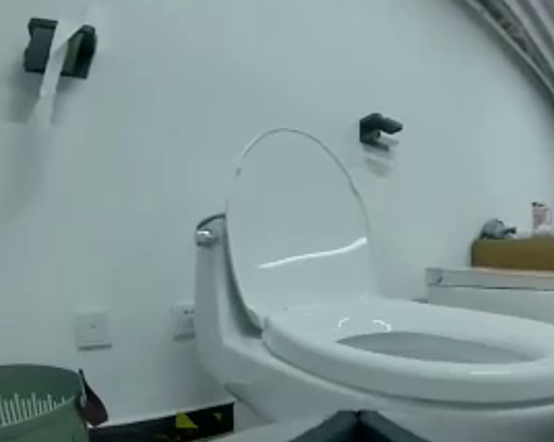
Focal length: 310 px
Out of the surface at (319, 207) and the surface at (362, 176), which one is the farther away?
surface at (362, 176)
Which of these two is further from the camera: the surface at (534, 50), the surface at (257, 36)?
surface at (534, 50)
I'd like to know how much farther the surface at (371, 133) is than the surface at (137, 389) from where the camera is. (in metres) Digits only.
0.43
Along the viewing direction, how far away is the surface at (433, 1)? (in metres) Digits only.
1.72
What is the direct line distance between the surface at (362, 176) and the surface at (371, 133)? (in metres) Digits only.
0.18
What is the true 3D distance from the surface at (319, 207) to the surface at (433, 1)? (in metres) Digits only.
2.00
